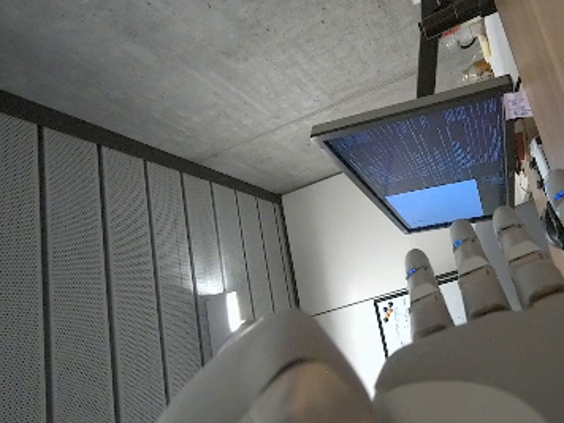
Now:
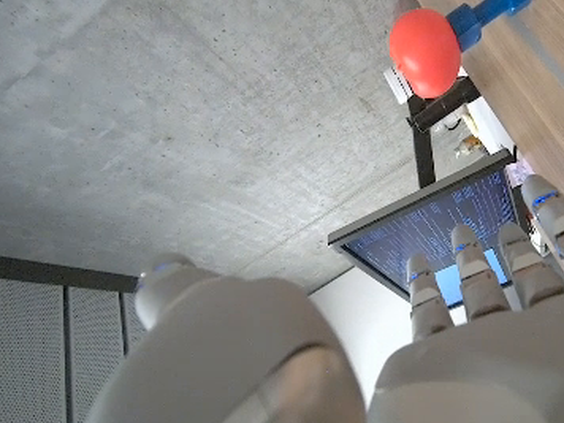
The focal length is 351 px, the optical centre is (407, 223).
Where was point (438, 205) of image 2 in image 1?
[428, 120]
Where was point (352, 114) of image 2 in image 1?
[361, 5]
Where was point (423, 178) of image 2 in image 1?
[422, 90]
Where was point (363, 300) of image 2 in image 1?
[344, 210]
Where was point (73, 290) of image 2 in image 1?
[48, 132]
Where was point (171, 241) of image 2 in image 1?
[154, 103]
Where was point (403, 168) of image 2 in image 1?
[407, 80]
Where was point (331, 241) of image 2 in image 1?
[315, 134]
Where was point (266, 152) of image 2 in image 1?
[263, 27]
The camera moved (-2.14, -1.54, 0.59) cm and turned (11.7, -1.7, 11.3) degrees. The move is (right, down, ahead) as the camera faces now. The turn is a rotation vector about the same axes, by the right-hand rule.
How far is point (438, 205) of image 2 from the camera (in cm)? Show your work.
In image 1: (428, 120)
Lens distortion: small, but non-square pixels can throw off triangulation
Estimated depth ≈ 65.1 cm
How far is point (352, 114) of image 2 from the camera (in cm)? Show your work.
In image 1: (361, 5)
Lens distortion: small, but non-square pixels can throw off triangulation
Estimated depth ≈ 136.1 cm
